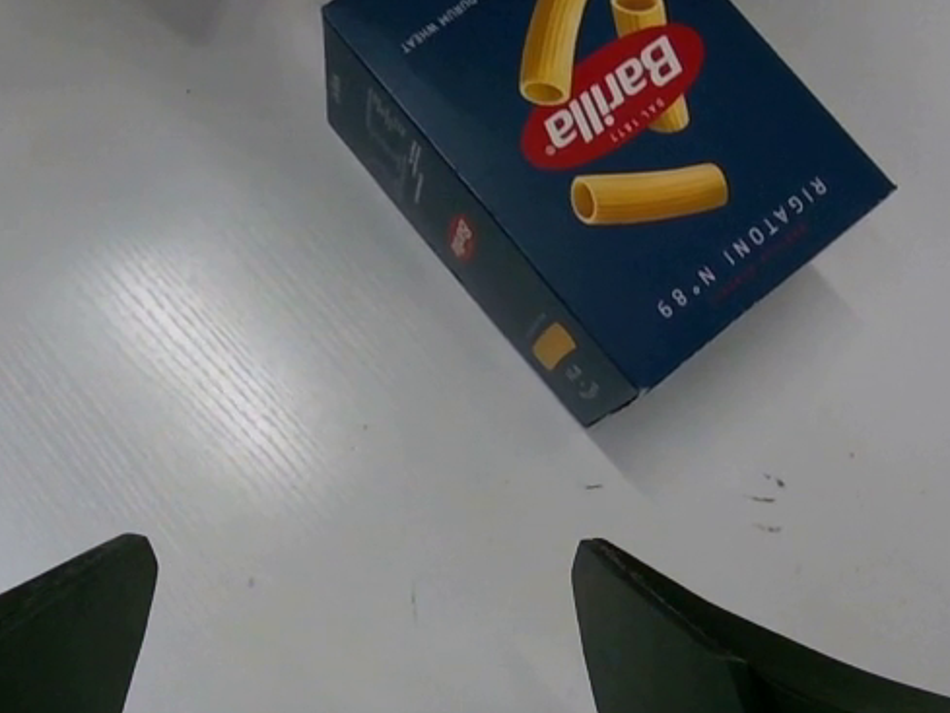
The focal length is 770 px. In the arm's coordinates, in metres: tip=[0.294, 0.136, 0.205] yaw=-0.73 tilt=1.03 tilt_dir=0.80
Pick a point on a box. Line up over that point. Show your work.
Box: at (616, 166)
Going straight down, the gripper lands at: (352, 569)
Error right in the image ≈ 0.099 m
Error up in the image ≈ 0.150 m
Image right, in the arm's axes = (cos(yaw), sin(yaw)) = (cos(-0.73), sin(-0.73)) = (0.745, -0.667)
Image up, in the arm's axes = (-sin(yaw), cos(yaw)) = (0.667, 0.745)
Move = error right × image right + error up × image up = 0.099 × (0.745, -0.667) + 0.150 × (0.667, 0.745) = (0.174, 0.046) m
New position = tip + move = (0.294, 0.136) + (0.174, 0.046) = (0.468, 0.182) m
Distance to move = √(0.174² + 0.046²) = 0.180 m
Already lined up (within 0.02 m)? 0.180 ≥ 0.02, so no
